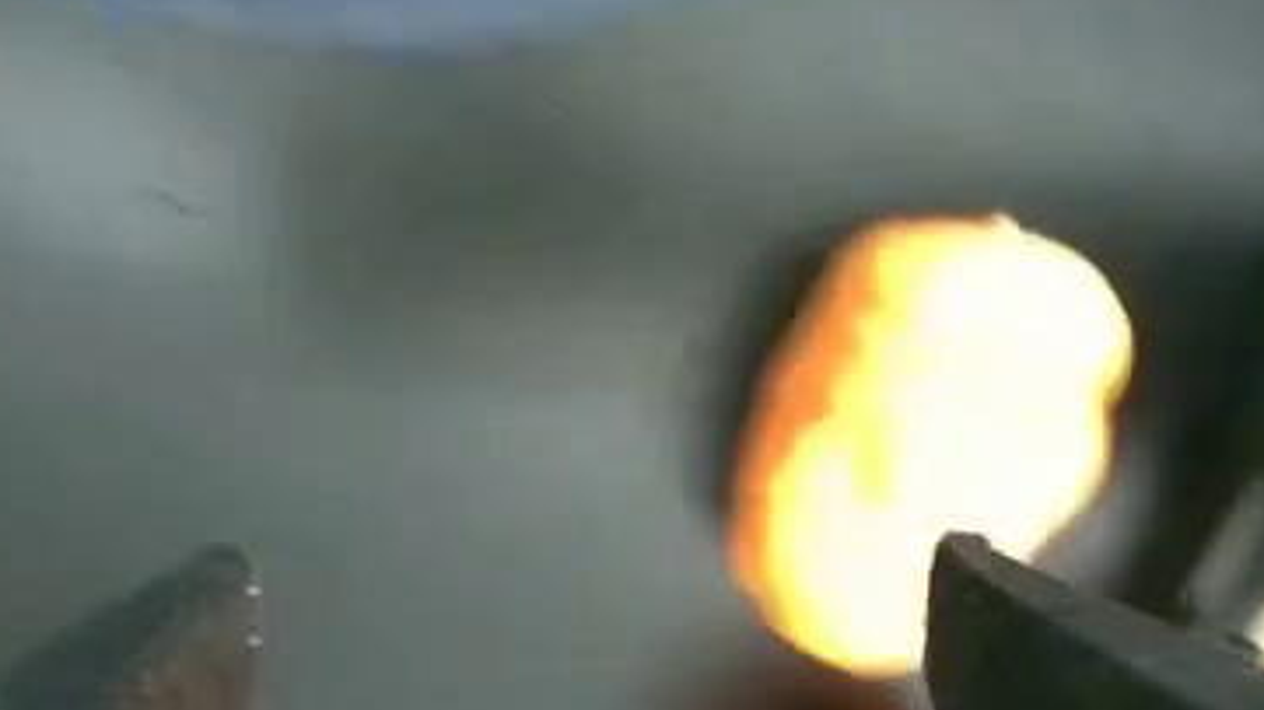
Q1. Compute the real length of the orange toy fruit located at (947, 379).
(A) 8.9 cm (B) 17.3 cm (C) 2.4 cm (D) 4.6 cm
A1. (A) 8.9 cm

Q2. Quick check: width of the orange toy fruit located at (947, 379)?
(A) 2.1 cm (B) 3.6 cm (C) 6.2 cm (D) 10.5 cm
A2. (C) 6.2 cm

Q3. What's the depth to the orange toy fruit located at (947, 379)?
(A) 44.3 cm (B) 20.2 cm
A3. (B) 20.2 cm

